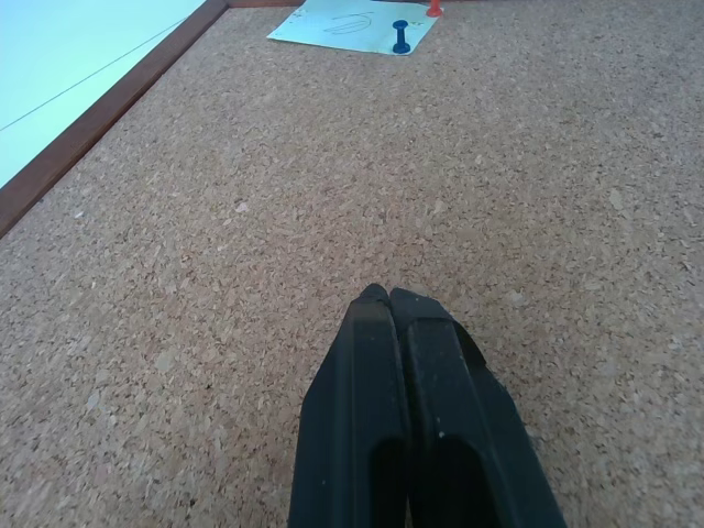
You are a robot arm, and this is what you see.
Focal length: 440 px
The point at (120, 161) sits 16.4 cm from the camera.
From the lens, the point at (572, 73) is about 16.3 cm away.
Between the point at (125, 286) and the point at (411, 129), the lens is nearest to the point at (125, 286).
